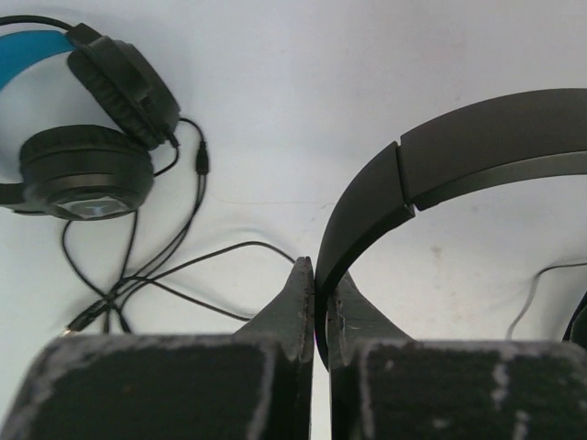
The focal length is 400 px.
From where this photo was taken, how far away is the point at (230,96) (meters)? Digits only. 0.44
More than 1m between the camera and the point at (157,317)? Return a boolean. False
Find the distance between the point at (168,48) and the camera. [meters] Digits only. 0.44
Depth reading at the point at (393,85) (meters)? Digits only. 0.46
